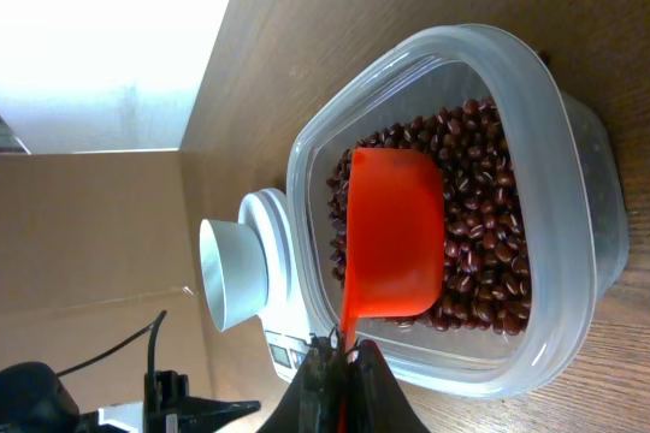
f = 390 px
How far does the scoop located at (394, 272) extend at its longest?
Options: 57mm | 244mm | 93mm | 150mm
57mm
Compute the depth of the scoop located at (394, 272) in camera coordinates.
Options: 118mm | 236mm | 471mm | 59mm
118mm
